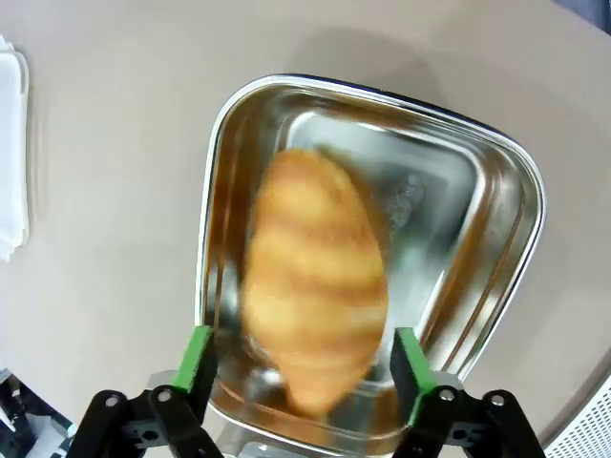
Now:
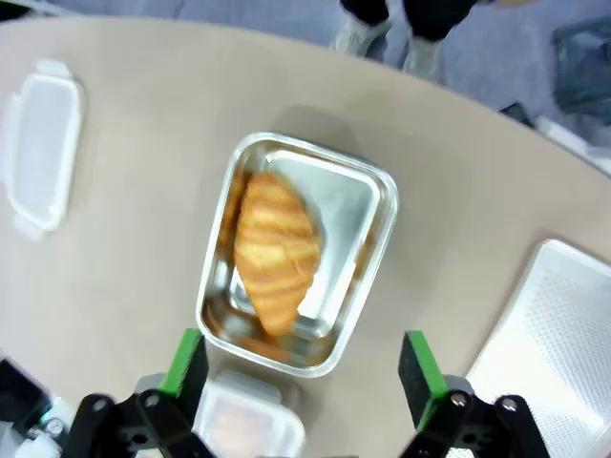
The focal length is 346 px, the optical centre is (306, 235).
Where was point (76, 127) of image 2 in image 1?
[21, 112]
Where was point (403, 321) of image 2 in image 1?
[502, 367]
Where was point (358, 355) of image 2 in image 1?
hidden
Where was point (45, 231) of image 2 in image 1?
[14, 248]
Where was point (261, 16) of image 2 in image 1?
out of view
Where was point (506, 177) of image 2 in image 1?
out of view
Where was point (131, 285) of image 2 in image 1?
[114, 317]
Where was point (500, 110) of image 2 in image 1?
hidden
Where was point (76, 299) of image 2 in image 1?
[61, 327]
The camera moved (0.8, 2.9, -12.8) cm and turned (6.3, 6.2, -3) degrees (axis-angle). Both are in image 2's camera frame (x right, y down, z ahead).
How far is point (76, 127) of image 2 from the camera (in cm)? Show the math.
Match in image 1: (21, 112)
Lens distortion: too large to triangulate
Depth ≈ 31.1 cm
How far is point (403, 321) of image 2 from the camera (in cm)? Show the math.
Match in image 1: (502, 367)
Lens distortion: too large to triangulate
Depth ≈ 31.5 cm
